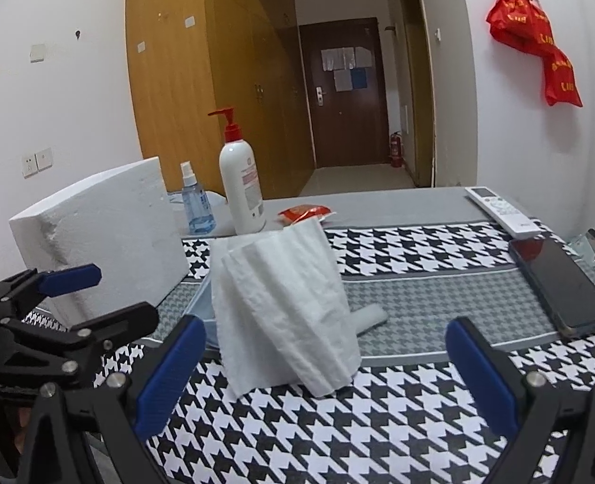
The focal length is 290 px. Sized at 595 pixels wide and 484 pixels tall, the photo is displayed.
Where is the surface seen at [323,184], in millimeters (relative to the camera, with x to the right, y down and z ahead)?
(290, -656, 3234)

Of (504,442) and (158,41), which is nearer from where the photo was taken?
(504,442)

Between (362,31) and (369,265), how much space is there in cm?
386.0

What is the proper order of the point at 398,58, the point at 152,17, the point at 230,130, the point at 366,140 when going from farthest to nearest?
the point at 366,140
the point at 398,58
the point at 152,17
the point at 230,130

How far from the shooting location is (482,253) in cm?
29.9

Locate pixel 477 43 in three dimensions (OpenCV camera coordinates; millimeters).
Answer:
(761, -869, 850)

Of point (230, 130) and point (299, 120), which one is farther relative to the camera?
point (299, 120)

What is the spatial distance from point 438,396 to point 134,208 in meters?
0.335

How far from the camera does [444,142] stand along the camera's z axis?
160.2 centimetres

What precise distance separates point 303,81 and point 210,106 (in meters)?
2.535

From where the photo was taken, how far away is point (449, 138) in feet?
4.911

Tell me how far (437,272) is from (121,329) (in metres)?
0.295

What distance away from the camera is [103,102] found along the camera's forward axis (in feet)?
3.908

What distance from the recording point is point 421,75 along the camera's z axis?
7.114 feet

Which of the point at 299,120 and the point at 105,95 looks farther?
the point at 299,120

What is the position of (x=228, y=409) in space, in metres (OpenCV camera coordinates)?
(-0.054, 0.124, 0.185)

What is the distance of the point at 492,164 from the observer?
3.562 ft

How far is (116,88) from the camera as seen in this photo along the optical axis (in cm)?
126.3

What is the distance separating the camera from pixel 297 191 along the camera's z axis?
297.6 centimetres

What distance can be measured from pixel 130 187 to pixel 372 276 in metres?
0.285

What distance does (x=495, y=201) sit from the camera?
377 millimetres

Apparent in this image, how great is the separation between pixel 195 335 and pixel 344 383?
12.5 cm

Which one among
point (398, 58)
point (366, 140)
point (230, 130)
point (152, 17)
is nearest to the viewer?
point (230, 130)
